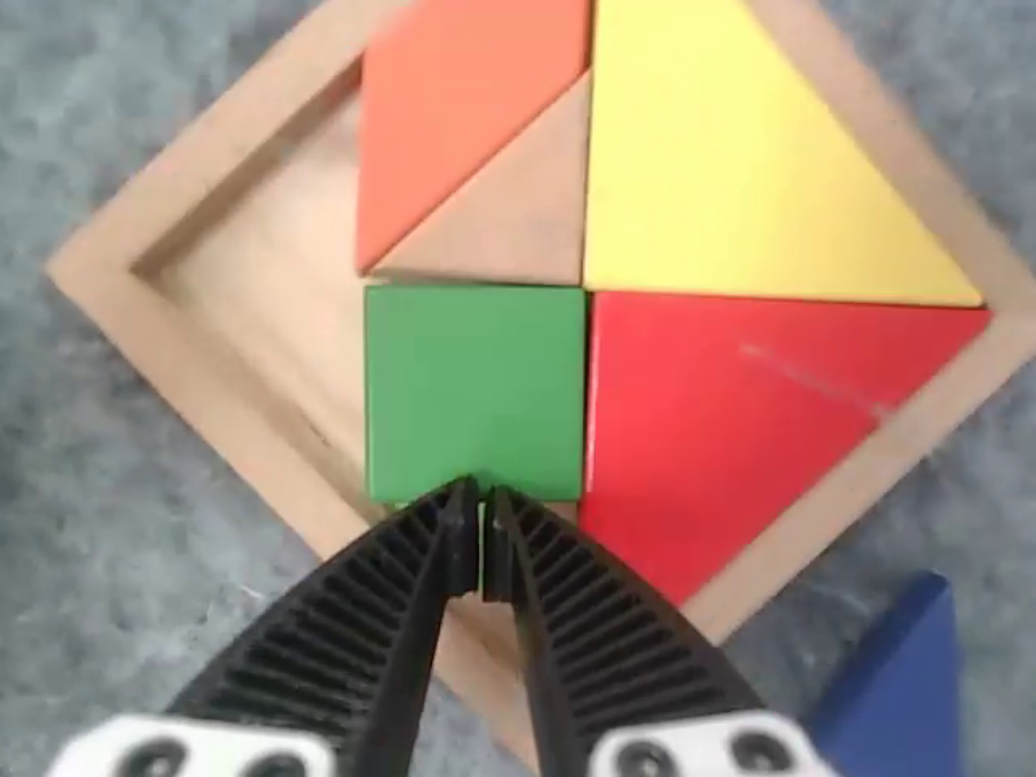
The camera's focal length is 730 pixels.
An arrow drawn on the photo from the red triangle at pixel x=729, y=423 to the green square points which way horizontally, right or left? left
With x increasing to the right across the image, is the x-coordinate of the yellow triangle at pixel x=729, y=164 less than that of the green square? no
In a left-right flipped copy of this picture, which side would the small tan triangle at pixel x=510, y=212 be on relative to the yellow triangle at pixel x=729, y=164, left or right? right
